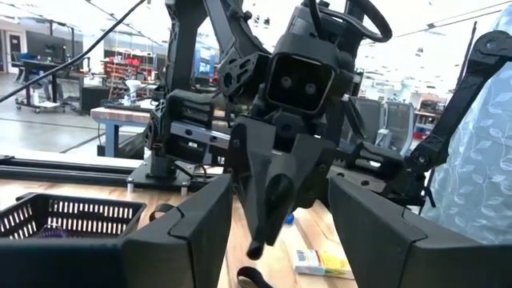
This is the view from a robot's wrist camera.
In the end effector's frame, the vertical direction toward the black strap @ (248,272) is down.
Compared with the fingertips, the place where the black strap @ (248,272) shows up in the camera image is lower.
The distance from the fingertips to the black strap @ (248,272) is 25.0cm.
